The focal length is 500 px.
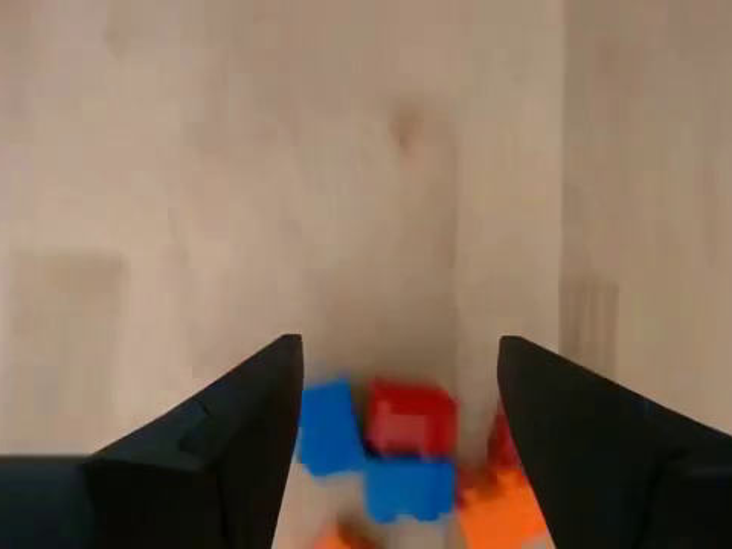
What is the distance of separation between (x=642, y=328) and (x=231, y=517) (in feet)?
0.739

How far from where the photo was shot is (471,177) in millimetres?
232

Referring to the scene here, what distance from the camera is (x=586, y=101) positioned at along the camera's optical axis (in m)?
0.241

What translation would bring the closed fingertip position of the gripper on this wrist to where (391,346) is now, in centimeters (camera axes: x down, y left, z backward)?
(1.2, -0.3, -11.2)

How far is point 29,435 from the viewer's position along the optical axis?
20.5cm

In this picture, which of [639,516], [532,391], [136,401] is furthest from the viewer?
[136,401]

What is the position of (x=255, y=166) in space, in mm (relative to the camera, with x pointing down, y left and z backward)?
(-49, 50, -223)

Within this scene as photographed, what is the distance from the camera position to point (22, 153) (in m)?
0.215

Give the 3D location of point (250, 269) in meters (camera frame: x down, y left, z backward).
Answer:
(-0.002, 0.051, -0.219)

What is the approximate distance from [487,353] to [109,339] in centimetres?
16.8

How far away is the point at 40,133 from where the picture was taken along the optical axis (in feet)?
0.708

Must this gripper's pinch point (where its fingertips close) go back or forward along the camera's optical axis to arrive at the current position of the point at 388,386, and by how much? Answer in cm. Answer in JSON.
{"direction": "forward", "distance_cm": 10.6}

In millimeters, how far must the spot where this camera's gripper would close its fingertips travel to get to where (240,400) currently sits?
45

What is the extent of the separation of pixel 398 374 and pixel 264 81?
0.147 meters

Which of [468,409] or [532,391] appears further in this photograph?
[468,409]

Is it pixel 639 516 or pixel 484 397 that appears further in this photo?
pixel 484 397

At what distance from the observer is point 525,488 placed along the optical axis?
0.684 feet

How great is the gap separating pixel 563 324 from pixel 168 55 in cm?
22.0

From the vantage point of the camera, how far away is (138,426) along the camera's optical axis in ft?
0.686

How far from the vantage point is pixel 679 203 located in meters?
0.241

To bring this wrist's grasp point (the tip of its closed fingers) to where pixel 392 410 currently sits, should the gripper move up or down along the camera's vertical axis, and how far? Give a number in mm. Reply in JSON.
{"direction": "down", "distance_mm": 35}

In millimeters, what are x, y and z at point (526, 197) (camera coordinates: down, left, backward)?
(-36, -75, -234)

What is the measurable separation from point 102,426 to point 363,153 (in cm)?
16.6

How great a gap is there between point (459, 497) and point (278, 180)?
6.30 inches

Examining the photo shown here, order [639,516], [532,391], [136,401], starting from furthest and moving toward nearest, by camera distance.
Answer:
[136,401] → [532,391] → [639,516]

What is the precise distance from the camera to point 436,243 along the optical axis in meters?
0.228

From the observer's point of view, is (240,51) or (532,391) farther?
(240,51)
